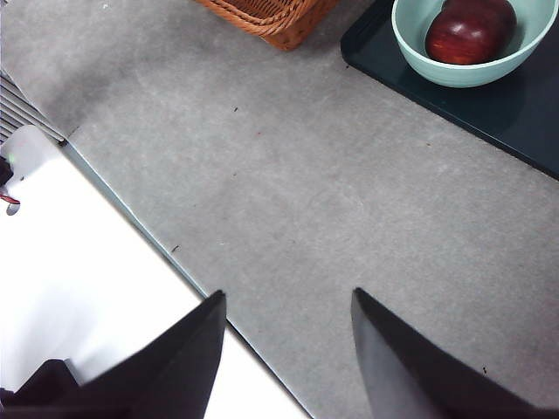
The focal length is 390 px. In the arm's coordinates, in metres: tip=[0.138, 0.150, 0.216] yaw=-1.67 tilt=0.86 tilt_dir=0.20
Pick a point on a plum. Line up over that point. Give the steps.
Plum: at (469, 30)
Spot straight below the gripper: (371, 357)
Offset right in the picture ≈ 0.102 m
Offset up in the picture ≈ 0.232 m
Picture right, in the arm's axes = (cos(yaw), sin(yaw)) = (cos(-1.67), sin(-1.67)) = (-0.099, -0.995)
Picture up, in the arm's axes = (-sin(yaw), cos(yaw)) = (0.995, -0.099)
Move = offset right × picture right + offset up × picture up = 0.102 × (-0.099, -0.995) + 0.232 × (0.995, -0.099) = (0.221, -0.124) m
New position = tip + move = (0.138, 0.150) + (0.221, -0.124) = (0.359, 0.026) m
Length of the move = √(0.221² + (-0.124)²) = 0.253 m
Lined up already (within 0.02 m)? 0.253 ≥ 0.02, so no
